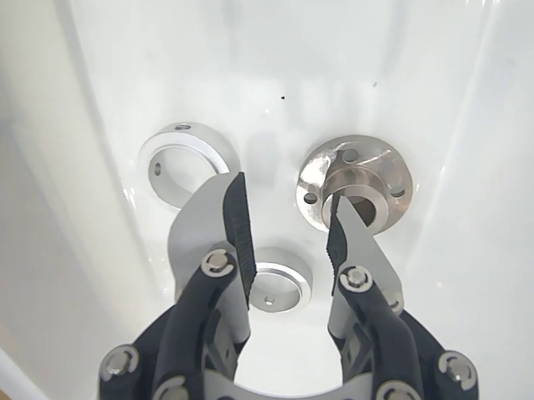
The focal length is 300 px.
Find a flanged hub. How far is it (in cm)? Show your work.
Position in the image: (370, 166)
Opposite edges: (297, 180), (413, 187)
Span in the image = √((413 − 297)² + (187 − 180)²) = 116 px
True span ≈ 5.5 cm
Distance from the camera = focal length × true span ÷ span in the image = 300 × 5.5 ÷ 116 = 14.2 cm
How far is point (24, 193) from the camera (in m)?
0.16
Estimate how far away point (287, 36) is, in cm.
11.9
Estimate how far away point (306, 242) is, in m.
0.18
